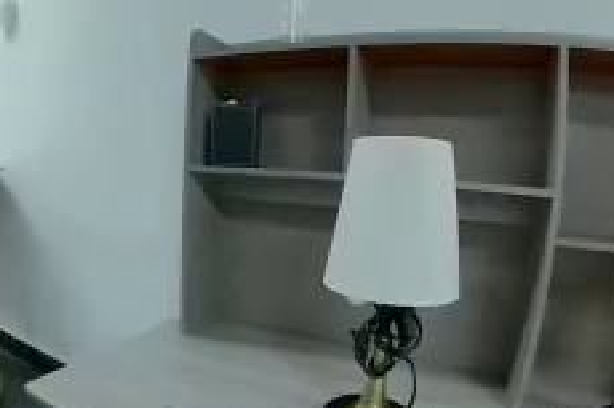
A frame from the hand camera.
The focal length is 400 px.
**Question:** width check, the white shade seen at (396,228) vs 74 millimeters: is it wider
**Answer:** yep

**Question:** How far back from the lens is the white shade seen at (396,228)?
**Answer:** roughly 0.379 meters

